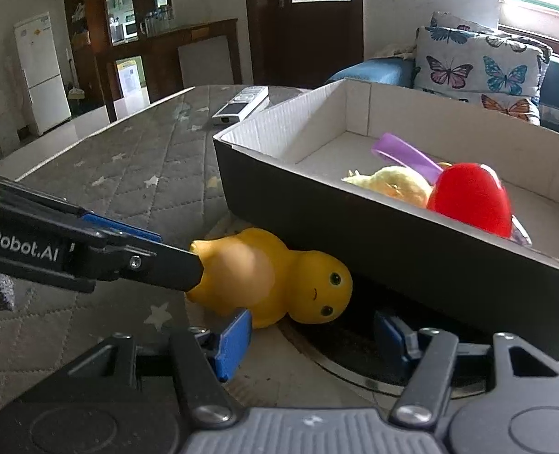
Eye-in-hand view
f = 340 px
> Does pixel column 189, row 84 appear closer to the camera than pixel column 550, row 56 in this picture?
no
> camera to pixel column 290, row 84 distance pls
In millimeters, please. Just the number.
2441
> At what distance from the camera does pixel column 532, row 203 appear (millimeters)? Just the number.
254
